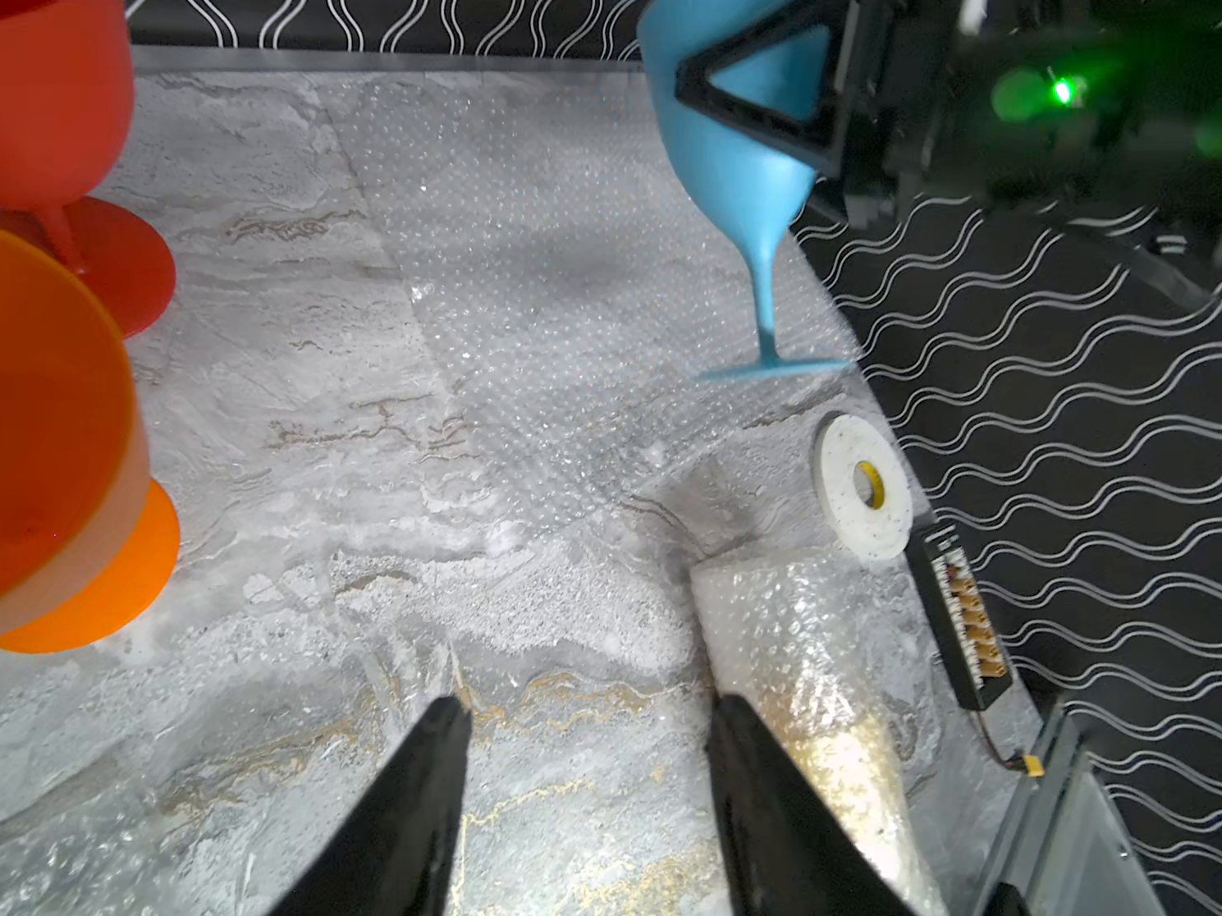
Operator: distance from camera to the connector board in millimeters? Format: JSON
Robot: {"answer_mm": 494}
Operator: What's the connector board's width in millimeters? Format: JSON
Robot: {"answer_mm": 54}
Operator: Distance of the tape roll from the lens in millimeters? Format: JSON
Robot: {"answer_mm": 503}
